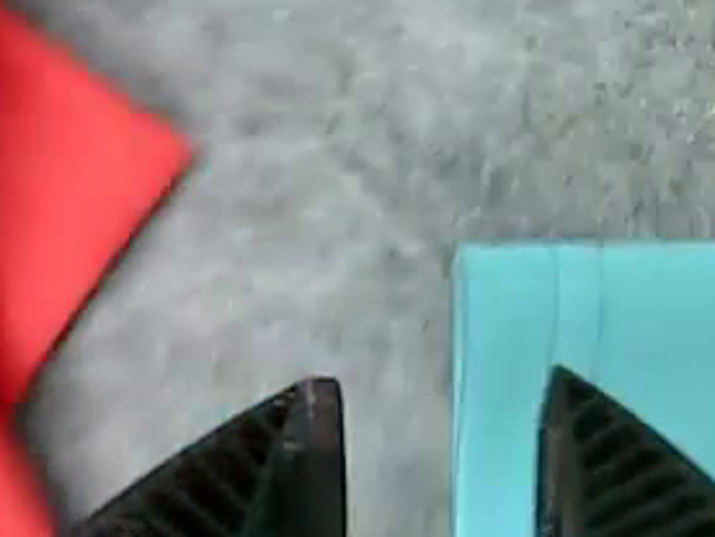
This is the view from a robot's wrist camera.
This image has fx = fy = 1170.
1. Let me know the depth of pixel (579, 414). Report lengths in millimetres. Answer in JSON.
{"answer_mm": 120}
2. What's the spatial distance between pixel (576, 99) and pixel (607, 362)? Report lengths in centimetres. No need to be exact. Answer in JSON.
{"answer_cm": 3}
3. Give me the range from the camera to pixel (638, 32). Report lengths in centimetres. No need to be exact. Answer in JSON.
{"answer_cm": 15}
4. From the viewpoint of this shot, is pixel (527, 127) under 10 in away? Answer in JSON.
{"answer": true}
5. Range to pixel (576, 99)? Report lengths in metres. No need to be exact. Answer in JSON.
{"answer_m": 0.15}
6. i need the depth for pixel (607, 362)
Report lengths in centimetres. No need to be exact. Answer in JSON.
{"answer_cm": 15}
